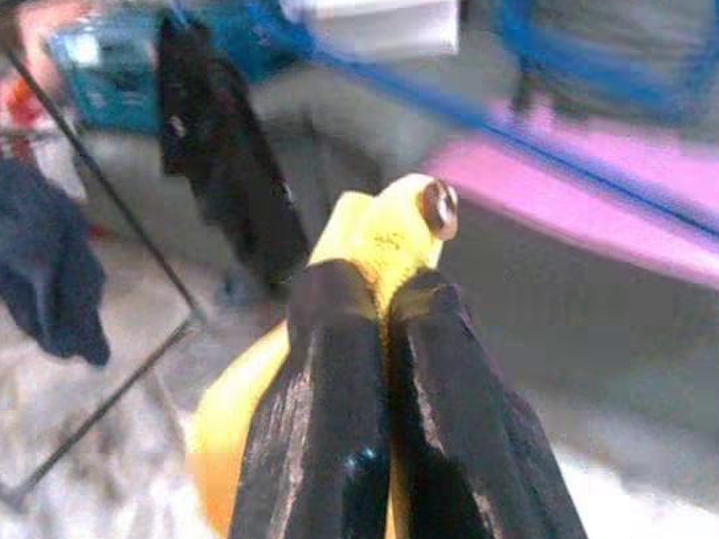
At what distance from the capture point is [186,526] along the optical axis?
91.3 cm

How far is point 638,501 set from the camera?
877mm

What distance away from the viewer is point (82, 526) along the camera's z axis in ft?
3.053

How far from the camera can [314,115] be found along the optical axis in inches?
36.24

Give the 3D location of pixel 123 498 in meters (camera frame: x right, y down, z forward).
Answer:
(-0.432, 0.421, 0.966)

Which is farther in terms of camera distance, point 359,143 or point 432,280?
point 359,143

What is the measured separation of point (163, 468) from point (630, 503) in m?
0.818

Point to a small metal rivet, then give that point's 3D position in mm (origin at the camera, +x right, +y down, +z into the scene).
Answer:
(440, 207), at (15, -11, 100)

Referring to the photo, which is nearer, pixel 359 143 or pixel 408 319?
pixel 408 319

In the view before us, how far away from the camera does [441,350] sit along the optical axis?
0.223 ft

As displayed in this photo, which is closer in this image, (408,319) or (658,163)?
(408,319)

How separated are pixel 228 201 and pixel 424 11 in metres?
0.566

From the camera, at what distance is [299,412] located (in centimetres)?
6.2

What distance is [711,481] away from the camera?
0.890 meters

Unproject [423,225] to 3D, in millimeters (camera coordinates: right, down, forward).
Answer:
(12, -8, 100)

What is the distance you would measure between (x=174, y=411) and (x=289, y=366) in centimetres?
115.7

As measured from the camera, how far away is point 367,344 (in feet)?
0.227

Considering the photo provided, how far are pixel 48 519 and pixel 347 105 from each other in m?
0.908
